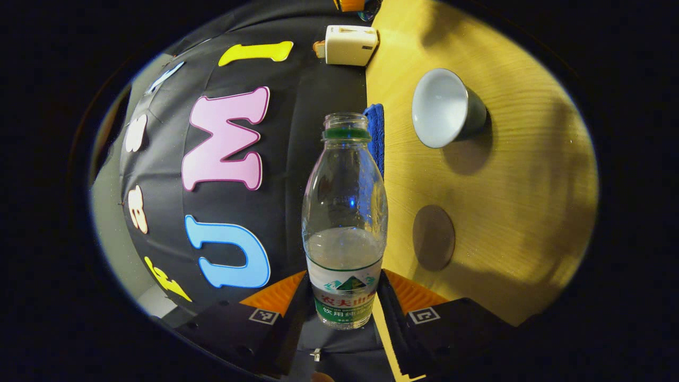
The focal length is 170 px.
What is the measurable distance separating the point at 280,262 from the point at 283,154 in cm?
37.0

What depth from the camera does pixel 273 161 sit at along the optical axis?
1.406 ft

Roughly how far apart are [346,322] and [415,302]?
0.07 m

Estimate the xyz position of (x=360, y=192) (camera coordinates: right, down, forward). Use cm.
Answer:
(1.0, -0.1, 9.5)

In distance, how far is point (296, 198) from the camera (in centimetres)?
46.4

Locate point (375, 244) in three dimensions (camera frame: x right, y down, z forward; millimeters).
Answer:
(19, 35, 100)

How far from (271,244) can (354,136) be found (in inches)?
18.75

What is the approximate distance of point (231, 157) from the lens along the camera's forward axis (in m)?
0.39

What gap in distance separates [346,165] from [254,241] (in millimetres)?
466

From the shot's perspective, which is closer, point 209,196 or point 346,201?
point 346,201

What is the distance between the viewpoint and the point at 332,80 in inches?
16.68

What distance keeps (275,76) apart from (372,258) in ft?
1.88

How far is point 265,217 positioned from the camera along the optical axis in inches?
17.52

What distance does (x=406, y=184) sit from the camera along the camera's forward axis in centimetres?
23.8

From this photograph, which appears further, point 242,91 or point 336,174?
point 242,91

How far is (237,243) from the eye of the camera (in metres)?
0.42

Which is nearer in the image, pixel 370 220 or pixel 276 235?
pixel 370 220

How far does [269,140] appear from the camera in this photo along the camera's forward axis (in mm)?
414

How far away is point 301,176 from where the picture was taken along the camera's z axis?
459 mm

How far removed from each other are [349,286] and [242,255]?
0.48m

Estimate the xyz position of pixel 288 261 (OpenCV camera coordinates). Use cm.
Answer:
(-17.4, 23.9, 48.5)
